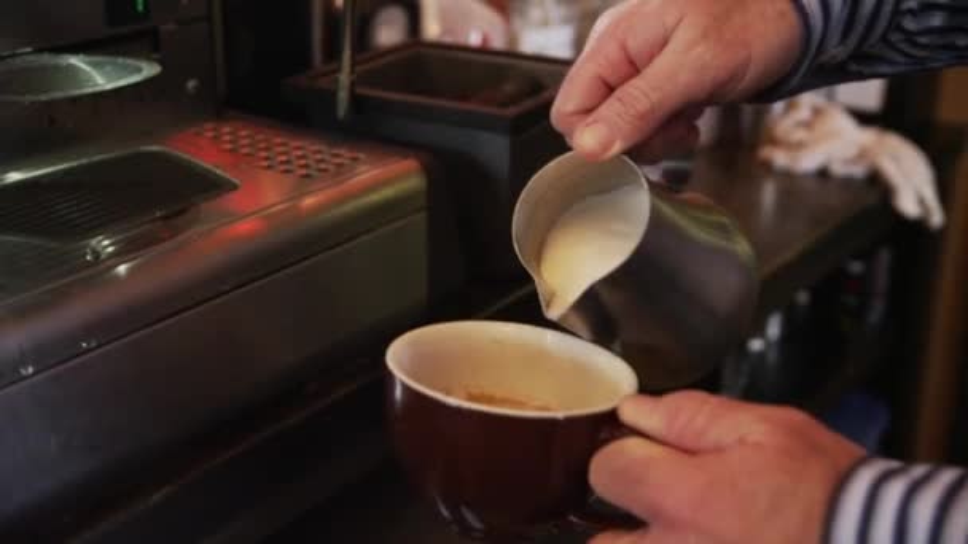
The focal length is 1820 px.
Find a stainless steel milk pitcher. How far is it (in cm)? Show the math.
Location: (656, 274)
Opposite edges: (535, 175), (733, 347)
Apparent size = sqrt((733 - 535)^2 + (347 - 175)^2) = 262 px
True size: about 11.2 cm
Depth = focal length * true size / apparent size = 1820 * 11.2 / 262 = 77.8 cm
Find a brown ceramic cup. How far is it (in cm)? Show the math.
Location: (502, 420)
Opposite edges: (390, 398), (604, 442)
Apparent size = sqrt((604 - 390)^2 + (442 - 398)^2) = 218 px
True size: about 8.4 cm
Depth = focal length * true size / apparent size = 1820 * 8.4 / 218 = 70.1 cm
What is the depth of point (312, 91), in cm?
94.9
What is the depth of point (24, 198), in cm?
79.4
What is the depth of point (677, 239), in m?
0.758
